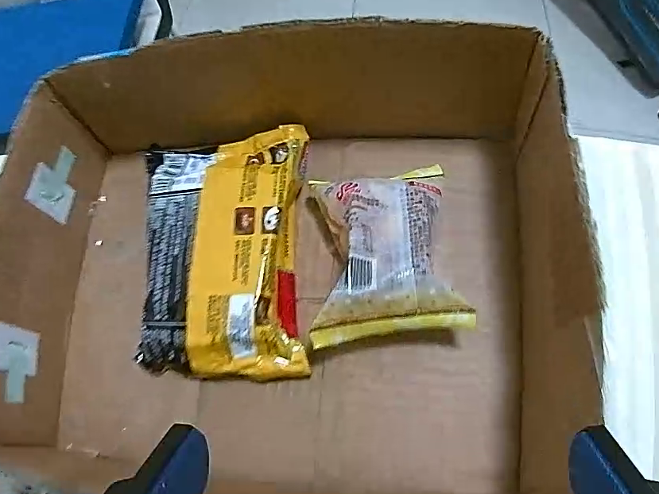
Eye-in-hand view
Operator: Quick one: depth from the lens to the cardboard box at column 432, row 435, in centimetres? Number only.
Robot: 28.6
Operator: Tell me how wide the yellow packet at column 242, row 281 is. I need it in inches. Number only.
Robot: 2.5
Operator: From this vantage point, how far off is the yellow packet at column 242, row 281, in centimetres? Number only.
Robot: 28.2
